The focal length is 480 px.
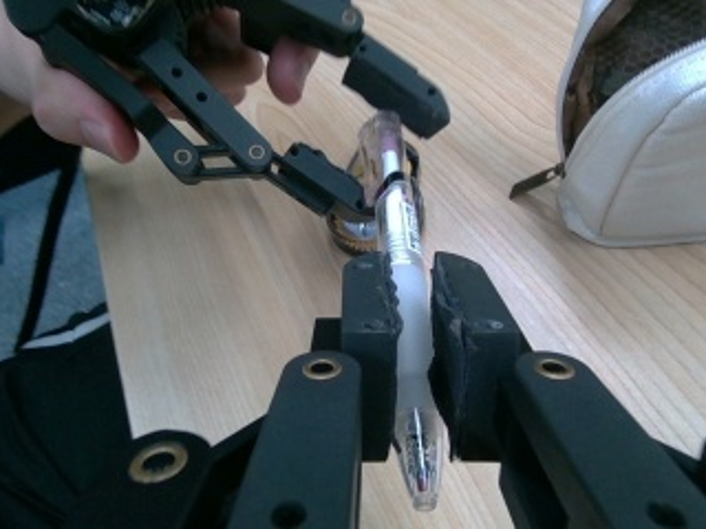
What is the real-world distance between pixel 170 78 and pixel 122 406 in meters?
0.216

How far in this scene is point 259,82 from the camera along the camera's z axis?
34.8 centimetres

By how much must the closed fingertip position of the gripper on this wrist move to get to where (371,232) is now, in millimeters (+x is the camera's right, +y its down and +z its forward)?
(-4, -22, 118)

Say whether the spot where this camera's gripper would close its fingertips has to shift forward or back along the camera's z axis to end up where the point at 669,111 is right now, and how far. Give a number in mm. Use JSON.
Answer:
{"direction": "forward", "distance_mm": 27}

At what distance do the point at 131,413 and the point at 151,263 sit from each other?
0.279ft

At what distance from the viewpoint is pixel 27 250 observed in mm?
1355

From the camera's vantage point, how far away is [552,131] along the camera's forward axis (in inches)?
10.36

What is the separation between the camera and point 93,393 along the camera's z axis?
30.0cm

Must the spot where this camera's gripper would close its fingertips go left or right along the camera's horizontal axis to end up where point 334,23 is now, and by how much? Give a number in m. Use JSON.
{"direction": "left", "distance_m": 0.019}

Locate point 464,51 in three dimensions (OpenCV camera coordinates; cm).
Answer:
(7.6, -14.5, 32.3)

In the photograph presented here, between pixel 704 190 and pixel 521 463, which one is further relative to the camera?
pixel 704 190

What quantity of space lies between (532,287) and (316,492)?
0.181m

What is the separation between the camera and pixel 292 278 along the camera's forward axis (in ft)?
0.788

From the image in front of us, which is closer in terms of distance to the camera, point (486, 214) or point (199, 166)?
point (199, 166)

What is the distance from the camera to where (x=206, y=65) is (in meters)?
0.196

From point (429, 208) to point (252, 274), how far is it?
9.7 cm

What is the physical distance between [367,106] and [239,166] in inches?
6.62

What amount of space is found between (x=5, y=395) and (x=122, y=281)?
5.07 inches

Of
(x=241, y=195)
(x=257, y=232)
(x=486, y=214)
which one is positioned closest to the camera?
(x=486, y=214)

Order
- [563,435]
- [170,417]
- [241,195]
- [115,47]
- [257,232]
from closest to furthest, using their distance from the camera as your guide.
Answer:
[563,435], [115,47], [170,417], [257,232], [241,195]

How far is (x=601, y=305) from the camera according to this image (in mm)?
199

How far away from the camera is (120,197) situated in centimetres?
30.7

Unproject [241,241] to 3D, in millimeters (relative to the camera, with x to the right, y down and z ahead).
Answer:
(-60, -13, 262)

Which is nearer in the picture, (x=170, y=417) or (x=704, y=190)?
(x=704, y=190)

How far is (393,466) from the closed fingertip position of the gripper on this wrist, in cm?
9.7

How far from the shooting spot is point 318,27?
0.163 metres

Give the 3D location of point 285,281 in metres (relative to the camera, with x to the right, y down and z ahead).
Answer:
(-0.033, 0.008, 0.240)
